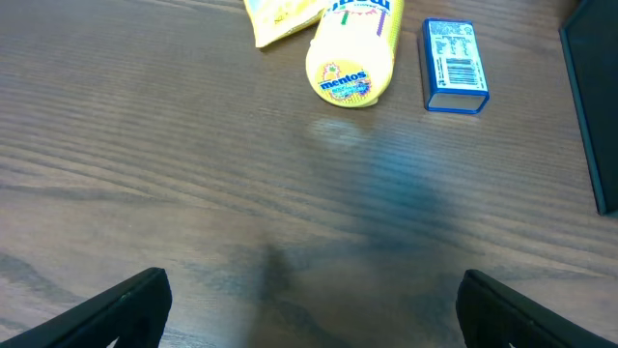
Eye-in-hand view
How far away from the viewer does point <423, 159> sit (meters)? Round it.
Answer:
0.21 m
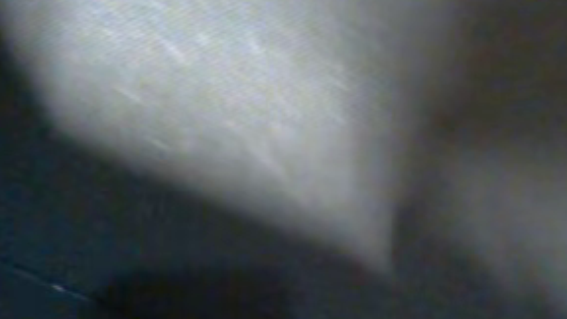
How far away from the viewer does point <335, 168> sit (meters)? Round it.
Answer:
0.14 m
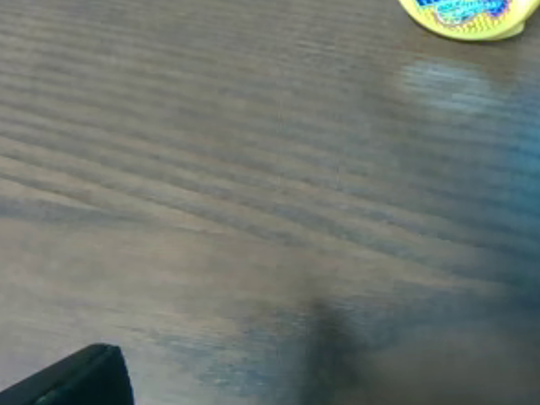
How far away from the viewer does point <90, 13> sit (meters)? Round it.
Answer:
0.25 m
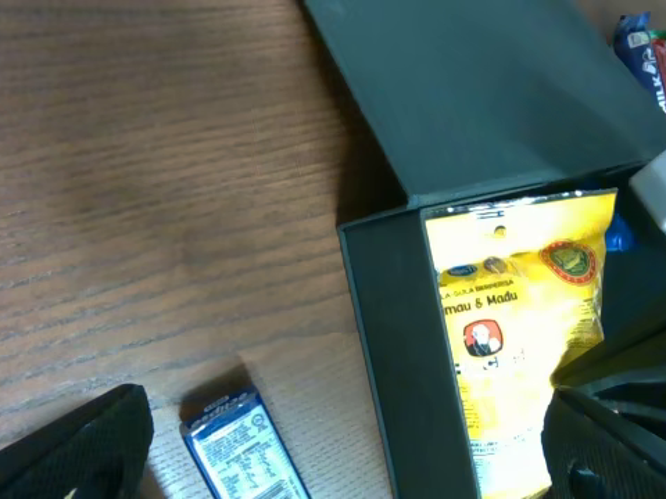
How far away from the viewer does point <658, 64> sit (meters)? Round it.
Answer:
0.35 m
